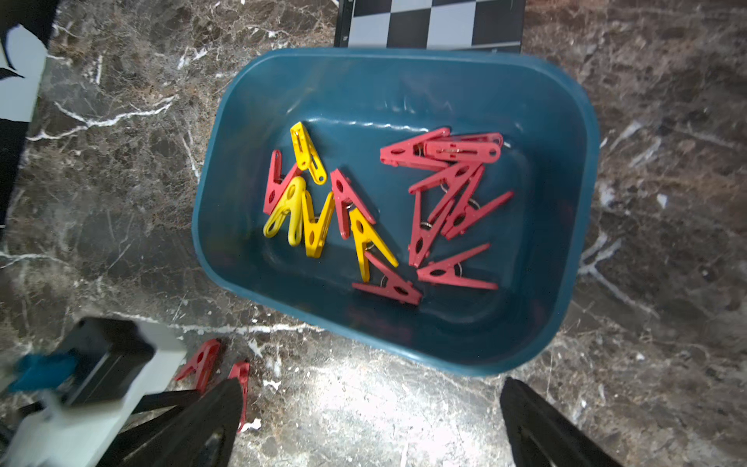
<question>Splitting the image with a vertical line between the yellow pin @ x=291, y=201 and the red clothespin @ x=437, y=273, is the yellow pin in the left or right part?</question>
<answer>left</answer>
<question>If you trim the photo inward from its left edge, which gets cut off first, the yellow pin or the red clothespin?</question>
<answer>the yellow pin</answer>
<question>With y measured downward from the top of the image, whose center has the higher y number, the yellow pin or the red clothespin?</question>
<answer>the red clothespin</answer>
